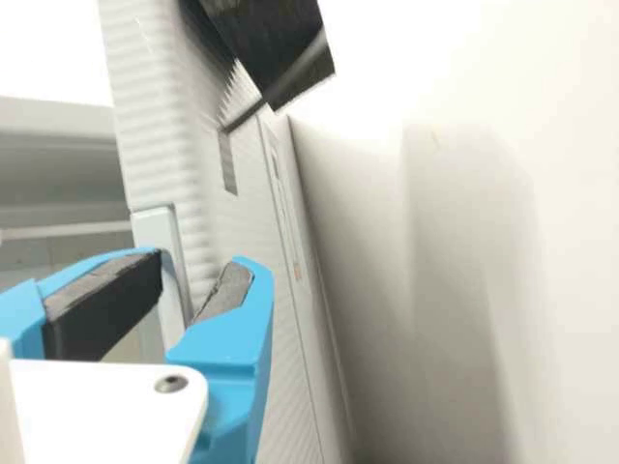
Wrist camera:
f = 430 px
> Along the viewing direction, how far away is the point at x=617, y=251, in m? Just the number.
0.283
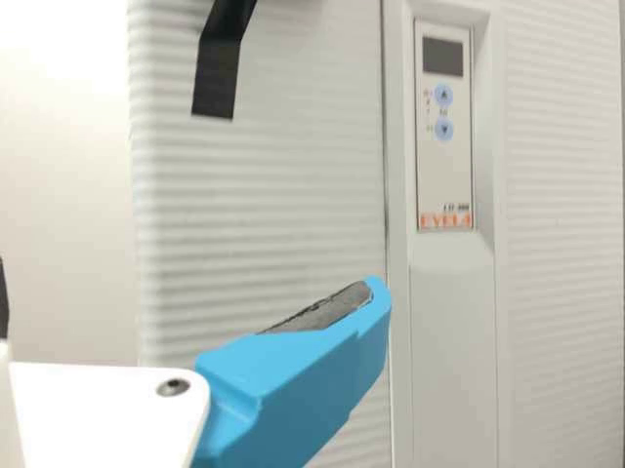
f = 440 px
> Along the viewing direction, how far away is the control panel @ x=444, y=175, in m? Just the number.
0.240
